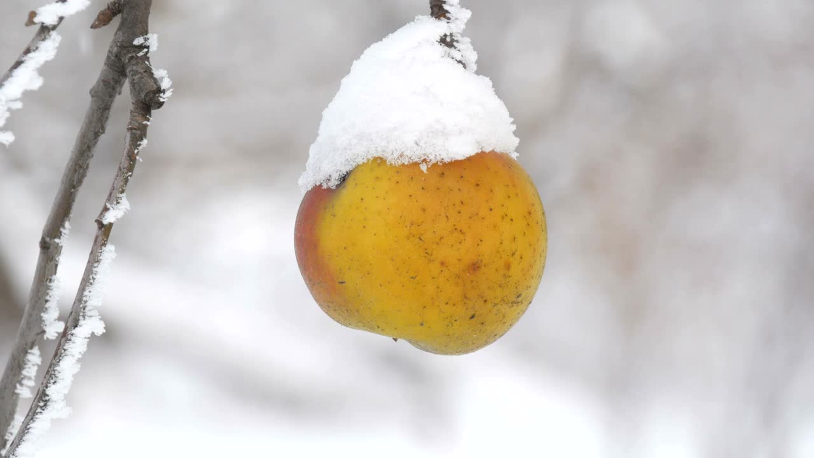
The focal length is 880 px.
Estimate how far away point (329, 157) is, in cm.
26.5
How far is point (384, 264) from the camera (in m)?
0.24
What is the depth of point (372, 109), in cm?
26.0
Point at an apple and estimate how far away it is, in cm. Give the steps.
Location: (427, 249)
Edge pixels: (297, 252), (544, 247)
Size in the image = √((544 − 297)² + (252 − 247)²) = 247 px
Real size ≈ 7.0 cm
Distance = focal length × real size ÷ size in the image = 880 × 7.0 ÷ 247 = 24.9 cm
